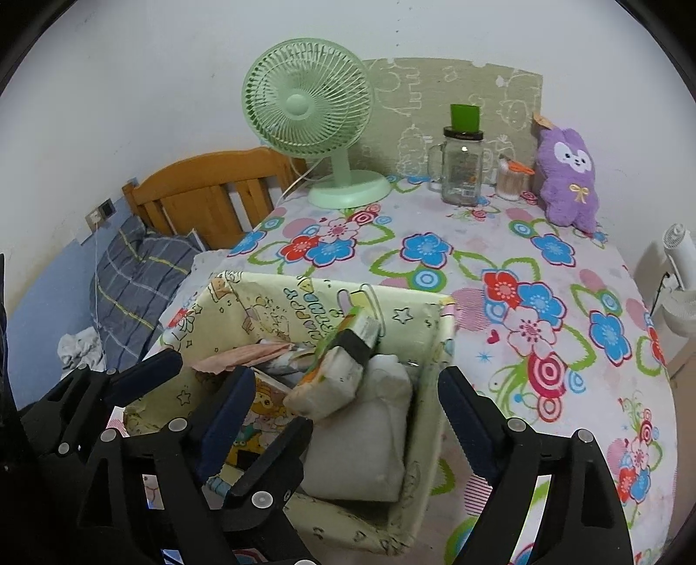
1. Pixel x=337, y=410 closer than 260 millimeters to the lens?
yes
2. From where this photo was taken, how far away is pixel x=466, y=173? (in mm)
I'd say 404 millimeters.
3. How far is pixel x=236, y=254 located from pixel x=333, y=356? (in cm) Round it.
Roughly 35 centimeters.
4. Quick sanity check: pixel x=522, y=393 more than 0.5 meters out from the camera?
no
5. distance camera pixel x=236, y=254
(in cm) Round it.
Roughly 43 centimeters from the viewpoint.
